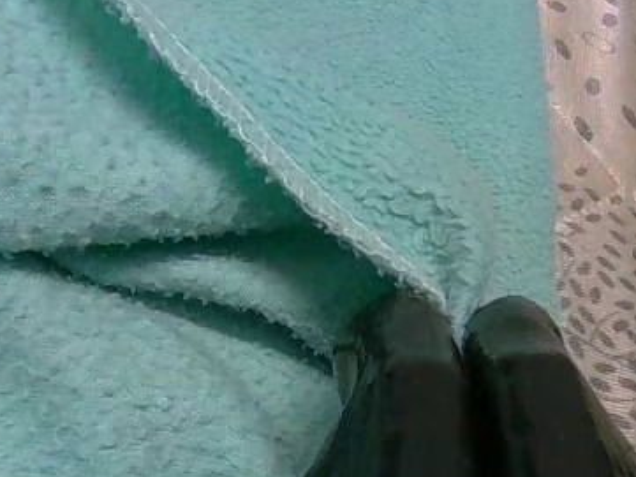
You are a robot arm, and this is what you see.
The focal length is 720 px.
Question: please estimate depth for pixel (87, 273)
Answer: 0.10 m

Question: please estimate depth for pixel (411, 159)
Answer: 0.11 m

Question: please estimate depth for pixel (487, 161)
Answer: 0.15 m

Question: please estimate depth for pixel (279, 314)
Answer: 0.10 m

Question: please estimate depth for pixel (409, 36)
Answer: 0.17 m

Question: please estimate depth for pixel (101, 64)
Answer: 0.10 m

